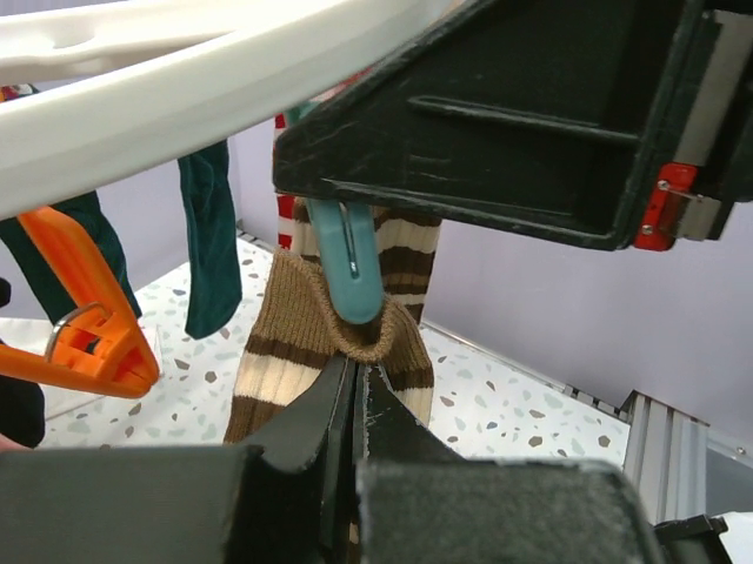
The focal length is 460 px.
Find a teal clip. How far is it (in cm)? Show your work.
Position in the image: (344, 226)
Edge pixels: (321, 264), (377, 251)
Size in the image = √((377 − 321)² + (264 − 251)²) = 57 px
Real size ≈ 1.5 cm
Depth = focal length × real size / size in the image = 460 × 1.5 / 57 = 12.1 cm
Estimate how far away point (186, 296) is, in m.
0.696
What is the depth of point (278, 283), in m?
0.140
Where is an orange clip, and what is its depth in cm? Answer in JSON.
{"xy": [111, 361], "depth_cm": 12.3}
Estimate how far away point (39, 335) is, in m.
0.582
